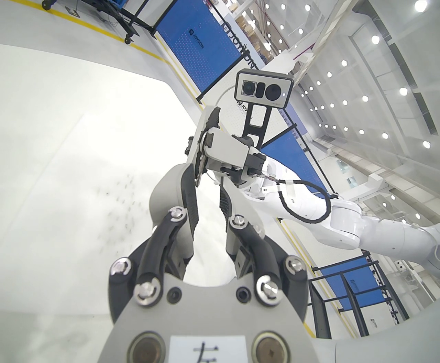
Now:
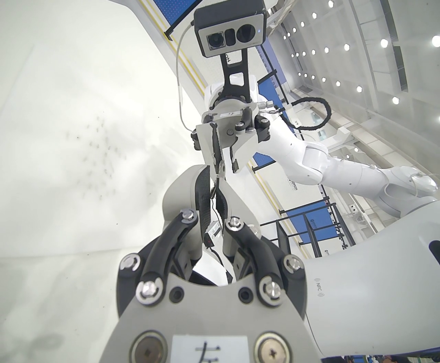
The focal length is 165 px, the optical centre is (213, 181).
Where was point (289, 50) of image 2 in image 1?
[308, 105]
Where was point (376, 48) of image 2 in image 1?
[396, 97]
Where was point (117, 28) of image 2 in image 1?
[155, 99]
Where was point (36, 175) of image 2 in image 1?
[62, 229]
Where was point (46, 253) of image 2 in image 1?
[53, 310]
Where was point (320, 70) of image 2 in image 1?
[341, 120]
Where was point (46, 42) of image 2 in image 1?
[94, 112]
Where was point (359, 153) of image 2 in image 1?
[397, 200]
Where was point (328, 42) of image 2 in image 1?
[346, 95]
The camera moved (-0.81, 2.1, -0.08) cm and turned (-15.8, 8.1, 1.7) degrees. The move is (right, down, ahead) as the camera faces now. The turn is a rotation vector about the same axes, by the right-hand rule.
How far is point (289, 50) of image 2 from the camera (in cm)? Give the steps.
Match in image 1: (308, 105)
Lens distortion: too large to triangulate
Depth by eye ≈ 527.6 cm
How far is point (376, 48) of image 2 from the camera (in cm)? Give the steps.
Match in image 1: (396, 97)
Lens distortion: too large to triangulate
Depth by eye ≈ 336.2 cm
